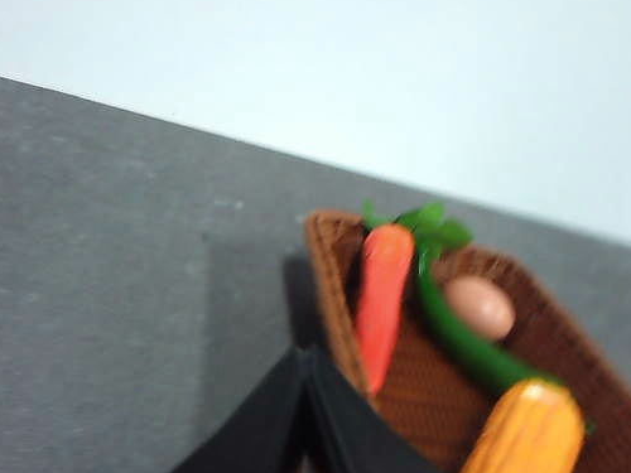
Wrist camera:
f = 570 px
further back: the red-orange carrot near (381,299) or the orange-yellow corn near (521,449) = red-orange carrot
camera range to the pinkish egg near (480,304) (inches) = 17.4
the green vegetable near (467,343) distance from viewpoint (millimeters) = 409
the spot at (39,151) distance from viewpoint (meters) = 0.538
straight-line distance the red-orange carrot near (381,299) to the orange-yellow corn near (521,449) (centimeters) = 13.2
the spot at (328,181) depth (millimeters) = 731
